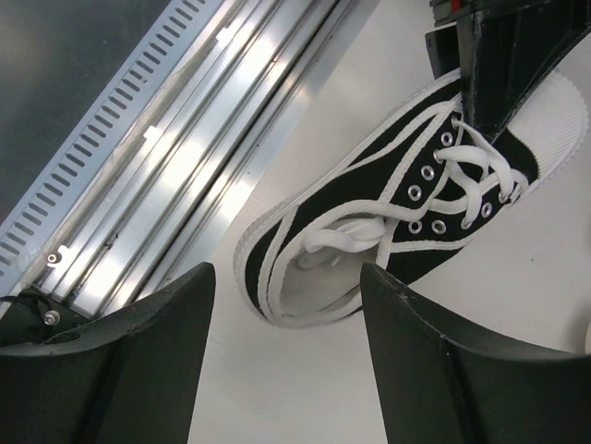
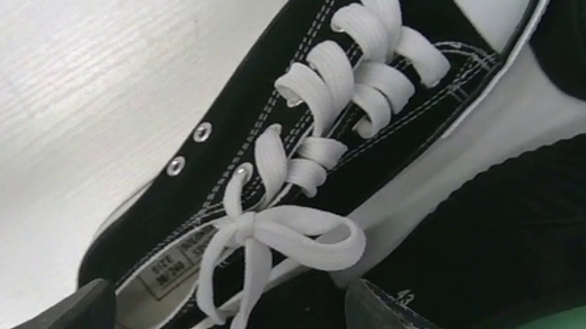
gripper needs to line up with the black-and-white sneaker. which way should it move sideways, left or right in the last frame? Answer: right
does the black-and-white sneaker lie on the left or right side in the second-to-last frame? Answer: right
